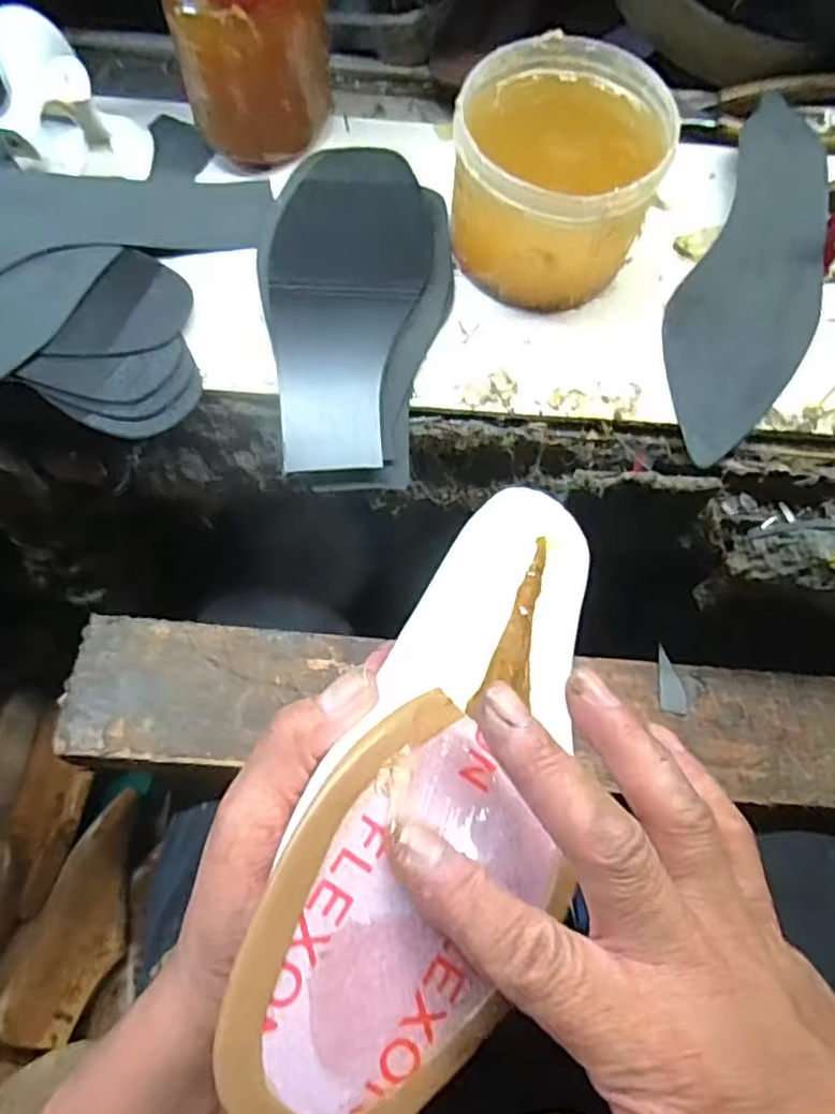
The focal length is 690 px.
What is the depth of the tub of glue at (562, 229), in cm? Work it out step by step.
Endpoints: (560, 33), (560, 311)
Real span ≈ 14.5 cm
Apparent span = 311 - 33 = 278 px
Depth = focal length × real span / apparent span = 690 × 14.5 / 278 = 36.0 cm
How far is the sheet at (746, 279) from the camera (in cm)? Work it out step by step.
Endpoints: (819, 138), (684, 446)
Real span ≈ 18.5 cm
Apparent span = √((819 - 684)² + (446 - 138)²) = 336 px
Depth = focal length × real span / apparent span = 690 × 18.5 / 336 = 38.0 cm
